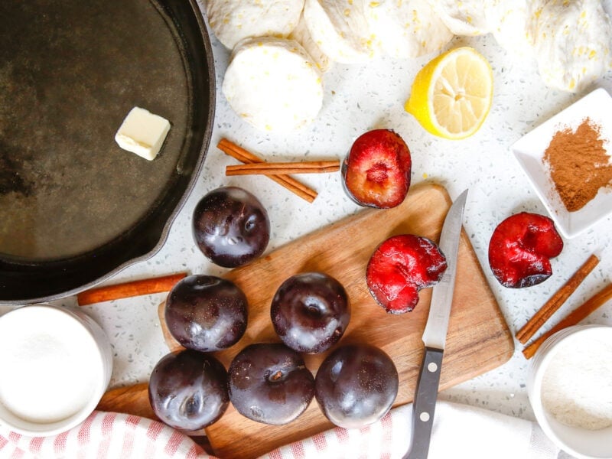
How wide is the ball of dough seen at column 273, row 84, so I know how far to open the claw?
The real width of the ball of dough seen at column 273, row 84 is roughly 71 mm.
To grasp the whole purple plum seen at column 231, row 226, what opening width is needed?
The width of the whole purple plum seen at column 231, row 226 is 55 mm.
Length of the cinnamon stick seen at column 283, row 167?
Along its longest axis, the cinnamon stick seen at column 283, row 167 measures 81 mm.
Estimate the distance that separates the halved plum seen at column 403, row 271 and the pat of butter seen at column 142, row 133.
Straight-line distance, the halved plum seen at column 403, row 271 to the pat of butter seen at column 142, row 133: 200 mm.
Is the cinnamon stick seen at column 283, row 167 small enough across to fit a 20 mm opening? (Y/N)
Y
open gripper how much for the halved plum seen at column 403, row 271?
The span of the halved plum seen at column 403, row 271 from edge to edge is 56 mm.
